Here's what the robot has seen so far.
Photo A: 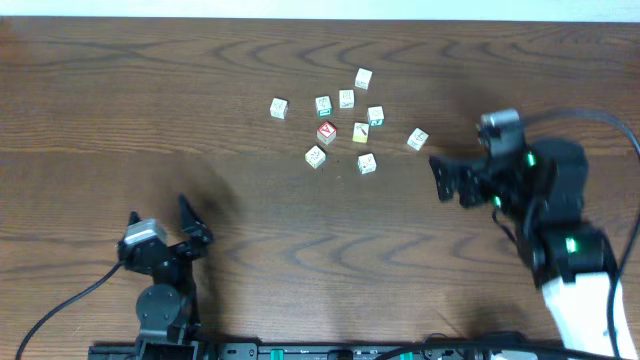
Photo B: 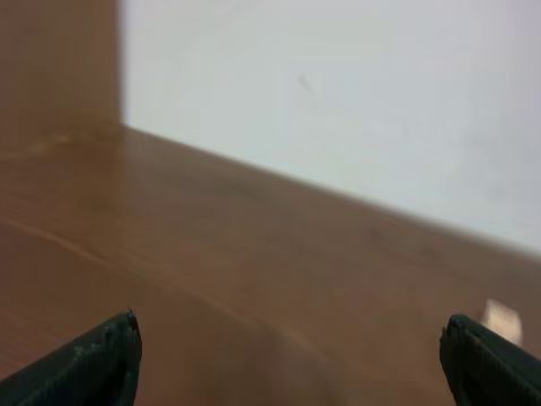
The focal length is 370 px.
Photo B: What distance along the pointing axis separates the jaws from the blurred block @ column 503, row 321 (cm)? 20 cm or so.
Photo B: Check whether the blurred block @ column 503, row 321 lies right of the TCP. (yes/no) Yes.
